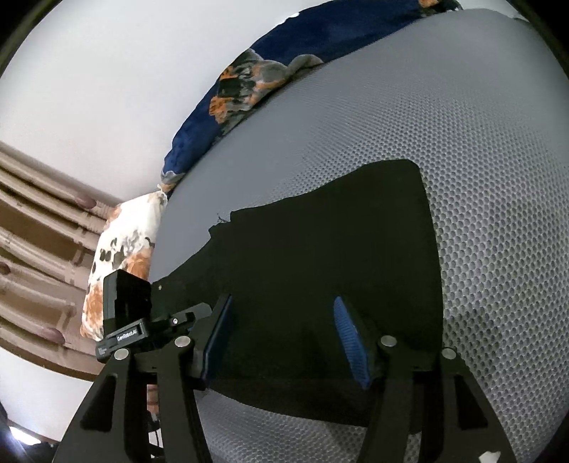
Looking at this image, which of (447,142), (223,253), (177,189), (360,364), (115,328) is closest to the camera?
(360,364)

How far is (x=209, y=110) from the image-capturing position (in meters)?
0.44

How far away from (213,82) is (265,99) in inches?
6.60

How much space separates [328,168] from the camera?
22.9cm

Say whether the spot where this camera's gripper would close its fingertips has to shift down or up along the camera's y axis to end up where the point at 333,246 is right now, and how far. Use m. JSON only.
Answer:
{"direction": "up", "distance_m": 0.032}

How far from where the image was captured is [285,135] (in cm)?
31.6

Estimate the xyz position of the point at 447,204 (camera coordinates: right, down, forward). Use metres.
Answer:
(0.125, -0.028, 0.130)

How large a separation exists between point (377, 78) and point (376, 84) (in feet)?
0.05

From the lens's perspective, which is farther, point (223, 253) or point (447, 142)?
point (223, 253)

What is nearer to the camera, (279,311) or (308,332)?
(308,332)

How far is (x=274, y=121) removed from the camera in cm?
36.1

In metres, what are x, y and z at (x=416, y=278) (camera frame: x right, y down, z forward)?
(0.084, 0.024, 0.118)

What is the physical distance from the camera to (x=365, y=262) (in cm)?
14.6

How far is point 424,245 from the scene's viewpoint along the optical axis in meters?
0.12

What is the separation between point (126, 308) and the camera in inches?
8.21

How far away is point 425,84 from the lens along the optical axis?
16.7 centimetres

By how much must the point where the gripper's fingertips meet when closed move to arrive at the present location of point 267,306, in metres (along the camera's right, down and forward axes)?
(-0.016, 0.026, 0.074)

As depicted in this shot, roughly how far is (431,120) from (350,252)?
159 millimetres

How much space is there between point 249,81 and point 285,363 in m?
0.50

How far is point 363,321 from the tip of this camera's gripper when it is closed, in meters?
0.06

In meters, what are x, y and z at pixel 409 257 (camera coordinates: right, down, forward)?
(0.083, 0.010, 0.126)

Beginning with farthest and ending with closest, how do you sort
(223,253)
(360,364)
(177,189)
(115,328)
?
(177,189)
(223,253)
(115,328)
(360,364)

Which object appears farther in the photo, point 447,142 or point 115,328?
point 115,328

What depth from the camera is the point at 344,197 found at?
17.7 cm

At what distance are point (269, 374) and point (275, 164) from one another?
0.27 meters

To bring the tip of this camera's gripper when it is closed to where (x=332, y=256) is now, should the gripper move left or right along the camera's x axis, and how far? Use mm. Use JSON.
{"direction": "right", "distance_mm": 38}

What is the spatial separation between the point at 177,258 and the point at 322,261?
0.38m
